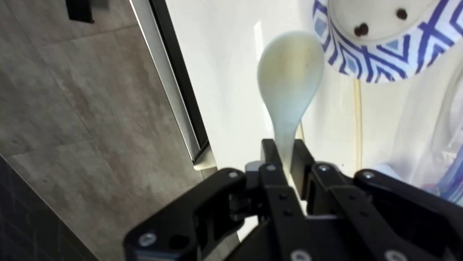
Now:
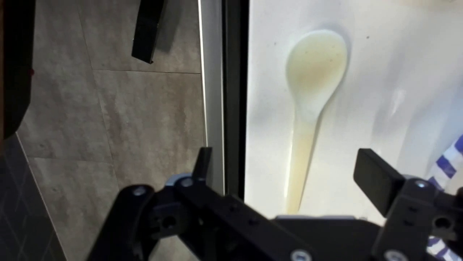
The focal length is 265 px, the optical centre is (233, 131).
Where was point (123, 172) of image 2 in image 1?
[105, 145]
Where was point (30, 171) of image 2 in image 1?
[14, 170]
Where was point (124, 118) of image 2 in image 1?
[87, 90]
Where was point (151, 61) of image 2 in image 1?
[92, 21]
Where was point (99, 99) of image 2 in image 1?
[54, 78]
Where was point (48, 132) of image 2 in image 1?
[15, 127]
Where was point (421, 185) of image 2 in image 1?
on the gripper
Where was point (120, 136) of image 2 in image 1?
[90, 110]
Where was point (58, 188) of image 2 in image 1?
[47, 179]
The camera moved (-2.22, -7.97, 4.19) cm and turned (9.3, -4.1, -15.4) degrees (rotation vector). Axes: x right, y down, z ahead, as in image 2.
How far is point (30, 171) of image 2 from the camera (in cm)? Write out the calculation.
In image 1: (14, 170)
Lens distortion: small
Without the rotation = (14, 170) rotated by (-9.3, 4.1, 15.4) degrees = (32, 155)
Disparity in y = 155 - 171 = -16 px
Pixels from centre = 155 - 131 = 24 px
Depth = (focal length · move down - pixels from centre · move ahead) / disparity = (265 · (-7.97) - 24 · 4.19) / (-16) = (-2112.05 - 100.56) / (-16) = -2212.61 / (-16) = 138.3 cm
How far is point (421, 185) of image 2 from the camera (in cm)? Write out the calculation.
In image 1: it moves with the camera, so can't triangulate
Depth by eye ≈ 11.4 cm
